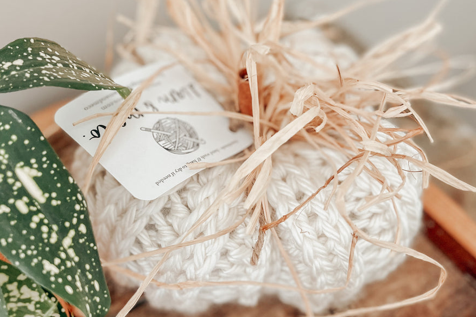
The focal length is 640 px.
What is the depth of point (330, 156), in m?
0.313
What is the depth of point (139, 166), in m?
0.295
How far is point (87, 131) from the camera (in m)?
0.303
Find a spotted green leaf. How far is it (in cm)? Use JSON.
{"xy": [31, 207], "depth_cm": 23.1}
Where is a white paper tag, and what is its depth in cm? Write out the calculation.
Location: (156, 134)
Edge pixels: (59, 125), (251, 134)
Span in pixels = √((251 − 59)² + (134 − 125)²) = 192 px
Physical span ≈ 9.3 cm
Depth = focal length × physical span / span in pixels = 640 × 9.3 / 192 = 31.0 cm
